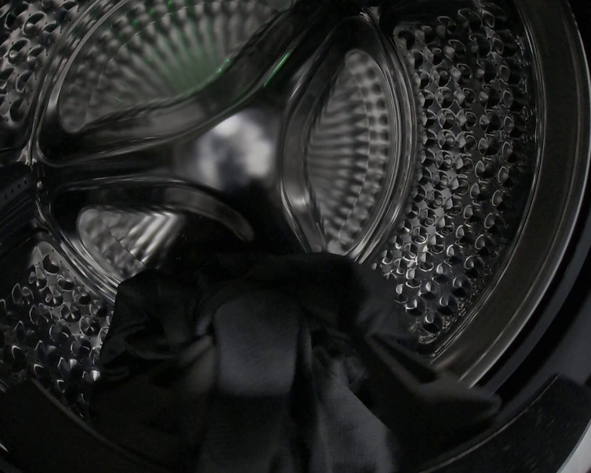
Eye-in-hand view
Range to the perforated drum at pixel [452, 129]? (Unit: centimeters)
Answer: 16.6 cm
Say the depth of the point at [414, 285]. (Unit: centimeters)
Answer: 21.7 cm
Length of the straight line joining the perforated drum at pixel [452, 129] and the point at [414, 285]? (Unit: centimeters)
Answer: 19.4 cm
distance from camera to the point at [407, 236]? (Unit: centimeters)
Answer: 24.7 cm
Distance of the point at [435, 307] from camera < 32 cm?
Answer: yes
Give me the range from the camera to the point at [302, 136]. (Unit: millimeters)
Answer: 168 mm
